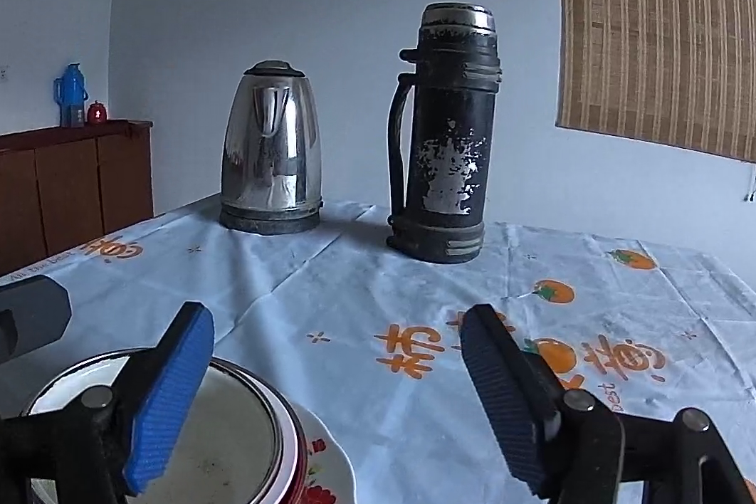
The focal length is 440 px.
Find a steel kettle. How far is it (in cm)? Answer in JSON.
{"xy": [273, 162], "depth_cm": 62.7}
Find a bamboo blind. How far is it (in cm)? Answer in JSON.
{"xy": [672, 50], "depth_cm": 135.4}
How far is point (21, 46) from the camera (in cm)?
189.2
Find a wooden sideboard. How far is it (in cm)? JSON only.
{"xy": [23, 197], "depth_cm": 167.2}
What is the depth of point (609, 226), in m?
1.58
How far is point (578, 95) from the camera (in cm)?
157.9
